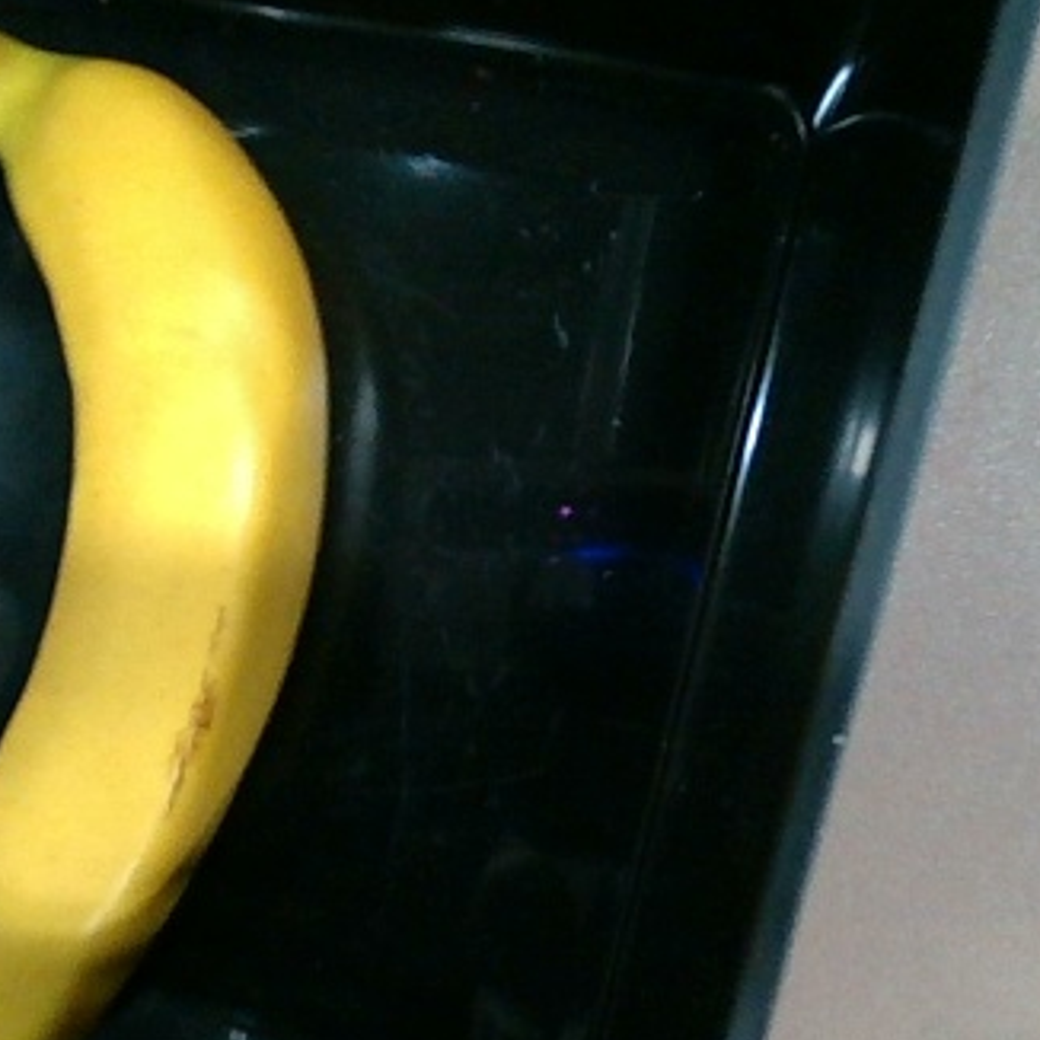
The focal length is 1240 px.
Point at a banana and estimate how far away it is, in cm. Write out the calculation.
Pixel: (157, 234)
Opposite edges: (79, 1039), (120, 63)
Size in pixels = √((120 - 79)² + (1039 - 63)²) = 977 px
Physical size ≈ 14.6 cm
Depth = focal length · physical size / size in pixels = 1240 · 14.6 / 977 = 18.5 cm
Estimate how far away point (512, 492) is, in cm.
21.0
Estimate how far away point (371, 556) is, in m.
0.214
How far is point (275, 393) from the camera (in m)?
0.175
